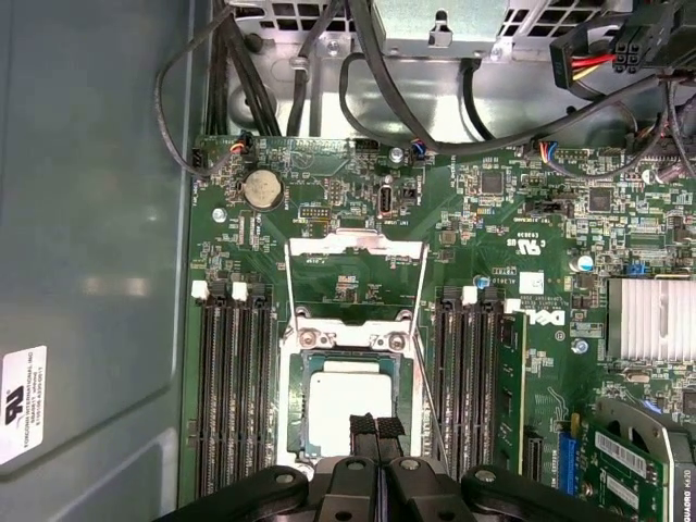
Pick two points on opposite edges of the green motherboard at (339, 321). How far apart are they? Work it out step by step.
Actual span ≈ 22.5 cm
Edge pixels: (187, 321), (610, 321)
Apparent span = 610 - 187 = 423 px
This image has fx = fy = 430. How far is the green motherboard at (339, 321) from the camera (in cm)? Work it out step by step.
Distance from the camera = focal length × actual span / apparent span = 430 × 22.5 / 423 = 22.9 cm
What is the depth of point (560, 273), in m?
0.23
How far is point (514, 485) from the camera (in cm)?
10.1
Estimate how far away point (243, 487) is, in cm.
9.8
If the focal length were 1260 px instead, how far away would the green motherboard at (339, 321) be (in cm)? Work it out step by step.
Distance from the camera = focal length × actual span / apparent span = 1260 × 22.5 / 423 = 67.0 cm
